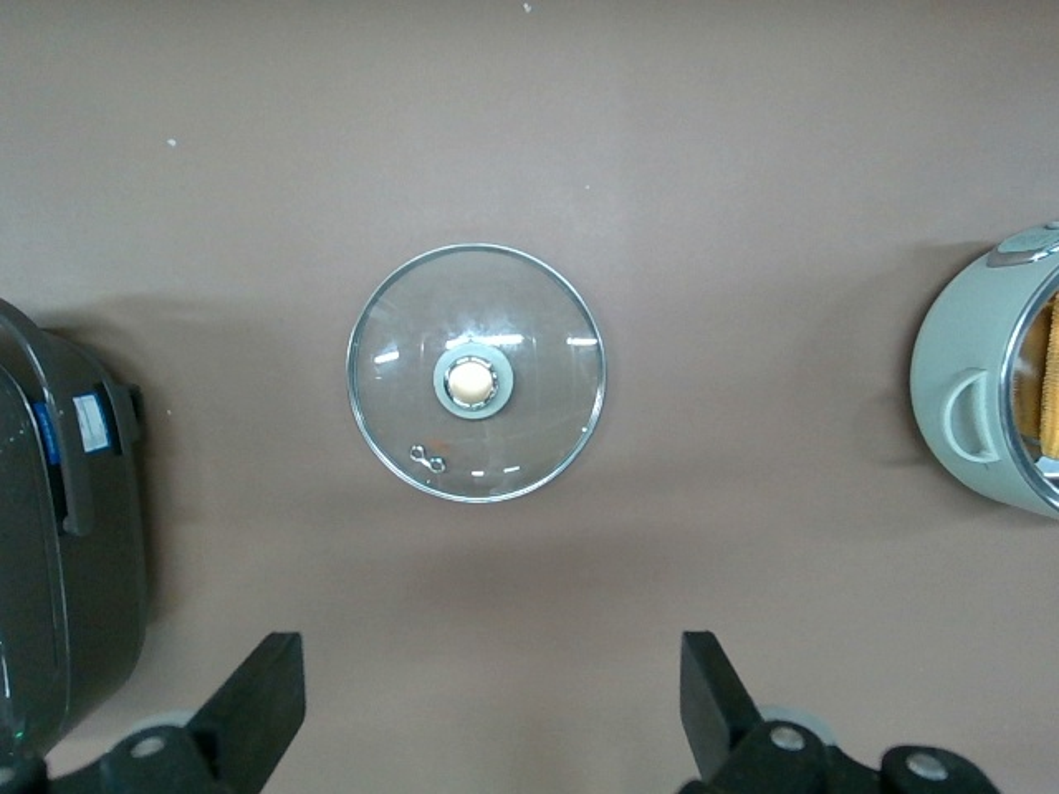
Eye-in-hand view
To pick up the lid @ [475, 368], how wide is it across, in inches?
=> I'd say 9 in.
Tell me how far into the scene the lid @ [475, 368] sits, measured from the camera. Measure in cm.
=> 55 cm, roughly.
